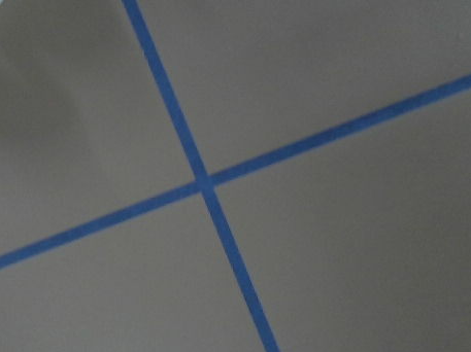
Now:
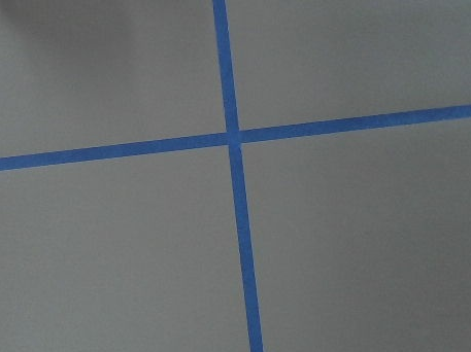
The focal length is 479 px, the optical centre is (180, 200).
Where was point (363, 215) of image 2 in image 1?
[354, 226]
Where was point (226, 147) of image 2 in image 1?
[199, 195]
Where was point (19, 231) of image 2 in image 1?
[23, 328]
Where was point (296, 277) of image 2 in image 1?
[303, 304]
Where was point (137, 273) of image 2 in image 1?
[147, 340]
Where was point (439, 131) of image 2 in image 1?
[409, 121]
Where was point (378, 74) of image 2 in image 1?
[332, 81]
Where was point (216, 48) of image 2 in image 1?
[163, 100]
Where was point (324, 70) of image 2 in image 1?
[275, 92]
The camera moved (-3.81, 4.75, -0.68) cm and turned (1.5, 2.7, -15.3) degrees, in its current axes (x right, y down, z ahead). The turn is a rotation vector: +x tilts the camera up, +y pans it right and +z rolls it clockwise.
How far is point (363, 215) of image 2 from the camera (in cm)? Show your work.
Match in image 1: (354, 226)
Lens distortion: small
With the camera's turn undone = (354, 226) rotated by (-1.5, -2.7, 15.3) degrees = (315, 279)
Parallax in y = 279 - 215 = 64 px
Pixels from centre = 279 - 200 = 79 px
Depth = (focal length * move down - pixels from centre * move ahead) / parallax = (479 * 4.75 - 79 * (-0.68)) / 64 = (2275.25 - (-53.72)) / 64 = 2328.97 / 64 = 36.4 cm
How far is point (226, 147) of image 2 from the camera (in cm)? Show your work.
Match in image 1: (199, 195)
Lens distortion: small
With the camera's turn undone = (199, 195) rotated by (-1.5, -2.7, 15.3) degrees = (176, 210)
Parallax in y = 210 - 147 = 63 px
Pixels from centre = 210 - 200 = 10 px
Depth = (focal length * move down - pixels from centre * move ahead) / parallax = (479 * 4.75 - 10 * (-0.68)) / 63 = (2275.25 - (-6.8)) / 63 = 2282.05 / 63 = 36.2 cm
